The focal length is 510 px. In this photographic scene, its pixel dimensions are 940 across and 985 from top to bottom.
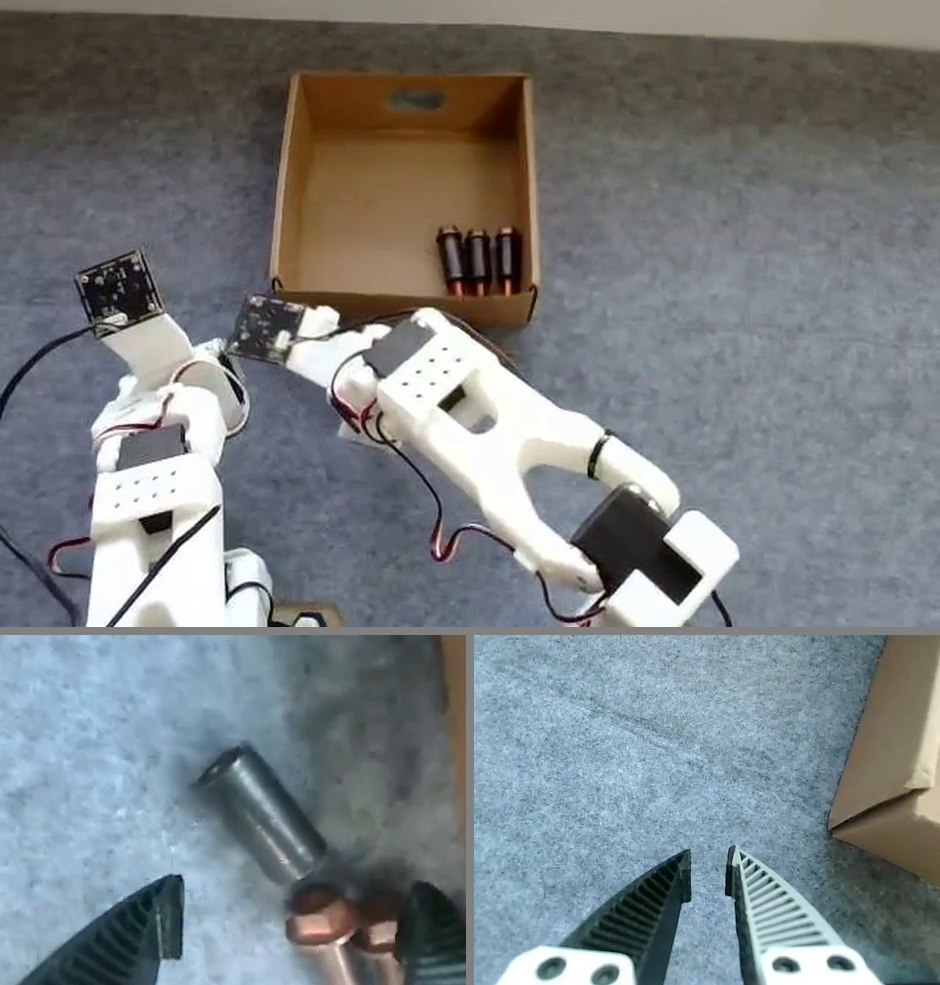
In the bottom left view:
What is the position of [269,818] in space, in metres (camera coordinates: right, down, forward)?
(0.009, 0.002, 0.127)

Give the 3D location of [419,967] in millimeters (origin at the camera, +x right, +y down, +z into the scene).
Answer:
(32, 27, 90)

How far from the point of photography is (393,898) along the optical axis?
142mm

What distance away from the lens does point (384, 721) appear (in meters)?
0.13

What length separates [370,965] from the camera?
0.15m

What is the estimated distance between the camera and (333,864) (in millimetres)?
143

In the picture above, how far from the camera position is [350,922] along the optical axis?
13.3 centimetres

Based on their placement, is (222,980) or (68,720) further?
(222,980)

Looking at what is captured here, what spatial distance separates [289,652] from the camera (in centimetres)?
12.6

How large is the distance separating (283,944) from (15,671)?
100mm

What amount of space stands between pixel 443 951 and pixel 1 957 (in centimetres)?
11.2

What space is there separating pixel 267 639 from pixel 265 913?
7.4cm

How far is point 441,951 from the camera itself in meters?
0.09

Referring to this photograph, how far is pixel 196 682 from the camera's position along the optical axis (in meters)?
0.13

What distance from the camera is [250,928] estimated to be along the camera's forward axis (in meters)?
0.15

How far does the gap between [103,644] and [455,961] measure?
10.1 centimetres

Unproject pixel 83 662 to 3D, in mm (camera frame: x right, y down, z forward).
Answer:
(-36, -35, 124)
